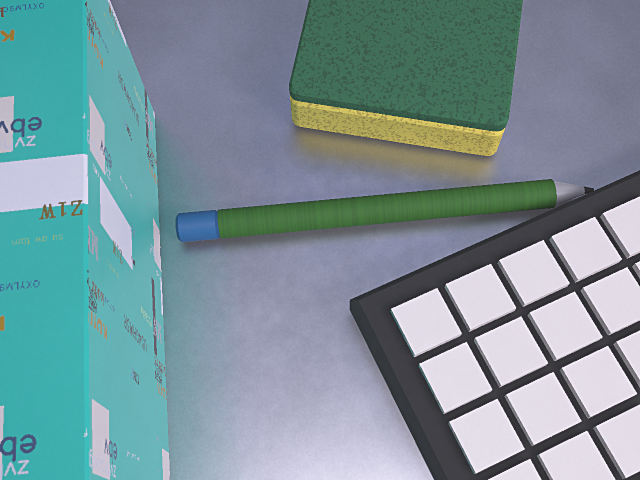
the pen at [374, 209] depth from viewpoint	10.7 in
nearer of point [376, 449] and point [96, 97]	Point [96, 97]
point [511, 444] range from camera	9.3 in
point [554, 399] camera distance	9.5 in
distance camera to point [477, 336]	9.9 in
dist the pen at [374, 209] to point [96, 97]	4.0 in
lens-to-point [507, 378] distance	9.6 in
